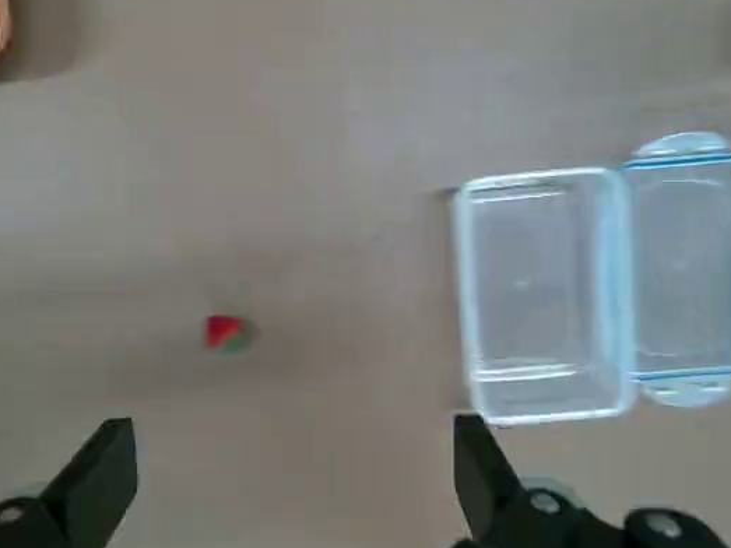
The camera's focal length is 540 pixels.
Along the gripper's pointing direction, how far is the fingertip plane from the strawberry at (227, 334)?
32.2 cm.
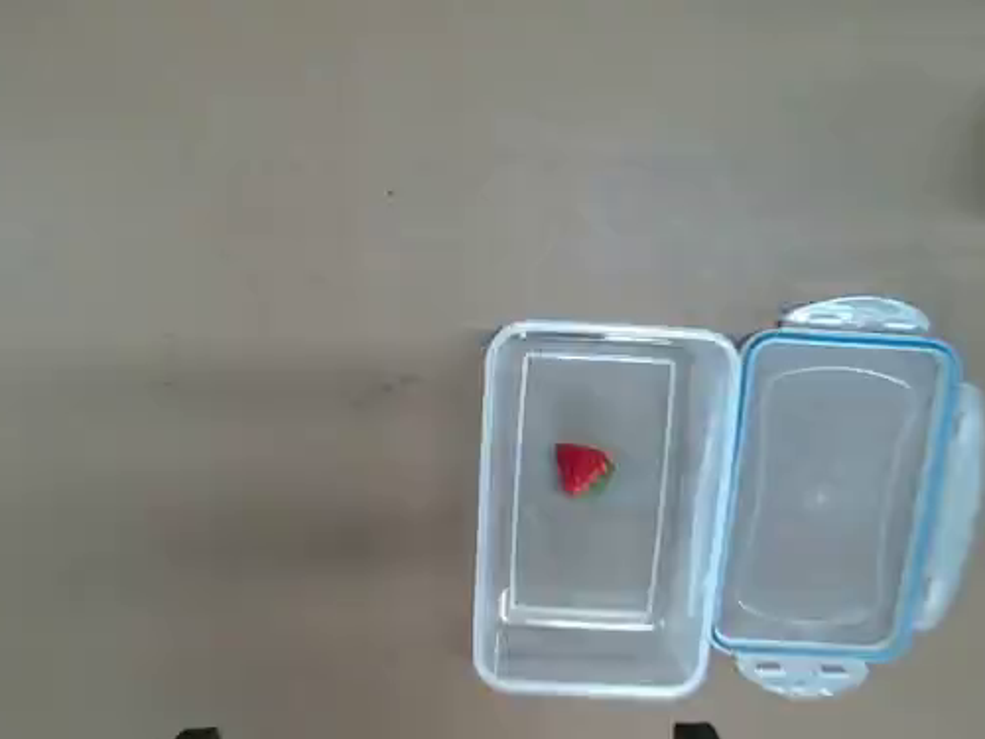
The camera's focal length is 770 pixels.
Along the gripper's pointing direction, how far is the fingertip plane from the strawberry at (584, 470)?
31.0 cm.
